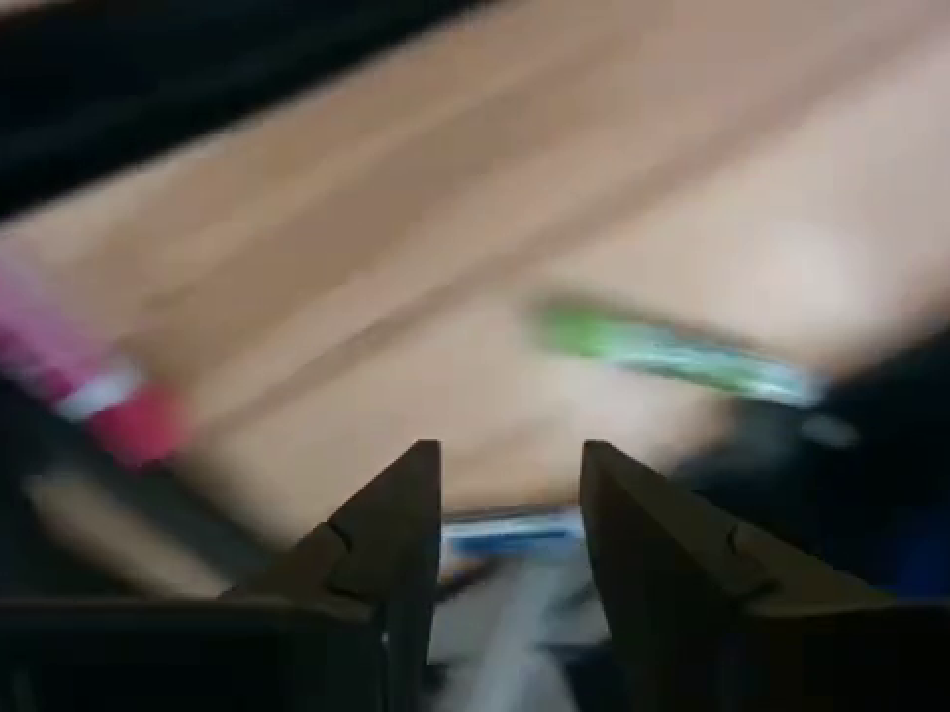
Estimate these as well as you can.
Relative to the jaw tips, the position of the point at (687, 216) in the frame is higher.
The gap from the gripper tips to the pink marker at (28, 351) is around 0.177 meters.
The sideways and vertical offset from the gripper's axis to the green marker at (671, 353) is 0.079 meters right and 0.033 meters down.
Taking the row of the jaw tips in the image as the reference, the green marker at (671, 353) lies above it.
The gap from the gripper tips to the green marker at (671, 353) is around 0.180 meters.
